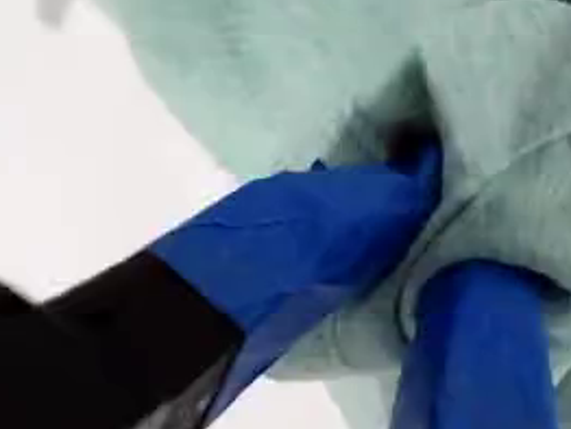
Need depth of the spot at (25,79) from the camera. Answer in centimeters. Approx. 35.0 cm.
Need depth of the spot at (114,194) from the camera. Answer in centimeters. Approx. 32.9 cm.
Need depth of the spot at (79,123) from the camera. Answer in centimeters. Approx. 33.5 cm.
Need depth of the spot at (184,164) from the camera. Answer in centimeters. Approx. 30.6 cm.
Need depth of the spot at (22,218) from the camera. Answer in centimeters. Approx. 36.3 cm.
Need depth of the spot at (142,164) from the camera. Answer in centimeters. Approx. 31.8 cm.
